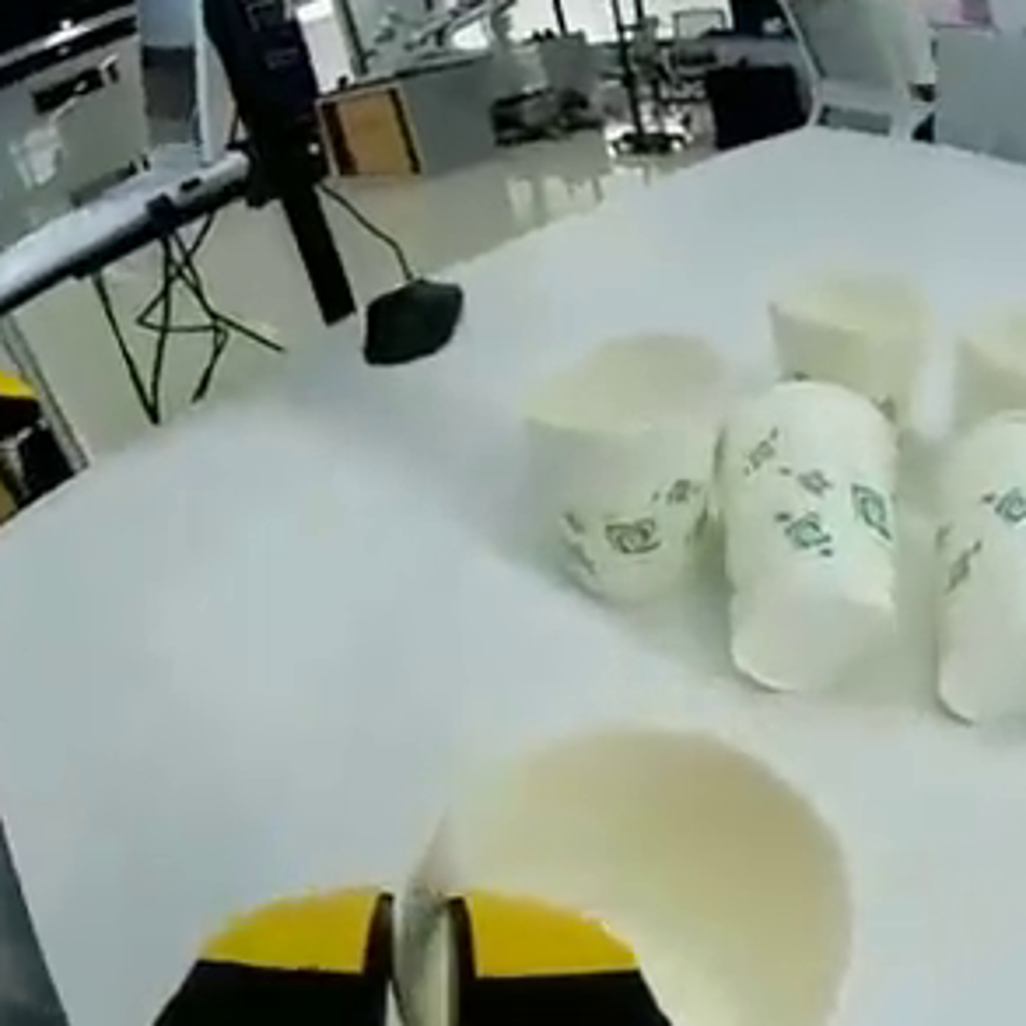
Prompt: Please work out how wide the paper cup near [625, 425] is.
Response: 5.8cm

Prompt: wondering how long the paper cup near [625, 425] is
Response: 9.4cm

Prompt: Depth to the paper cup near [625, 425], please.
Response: 21.9cm

